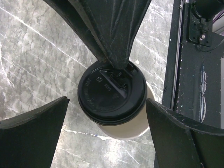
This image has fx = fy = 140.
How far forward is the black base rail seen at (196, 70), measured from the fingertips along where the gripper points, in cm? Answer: 16.6 centimetres
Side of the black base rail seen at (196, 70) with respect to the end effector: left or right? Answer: Right
